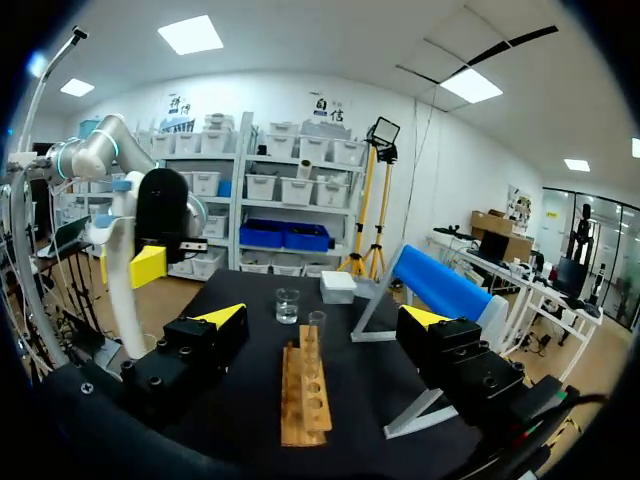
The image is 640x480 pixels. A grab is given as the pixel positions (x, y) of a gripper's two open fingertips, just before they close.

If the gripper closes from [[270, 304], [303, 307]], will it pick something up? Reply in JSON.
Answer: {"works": true}

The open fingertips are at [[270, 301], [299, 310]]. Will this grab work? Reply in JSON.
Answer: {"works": true}

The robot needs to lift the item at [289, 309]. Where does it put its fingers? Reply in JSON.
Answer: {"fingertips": [[272, 301], [302, 303]]}

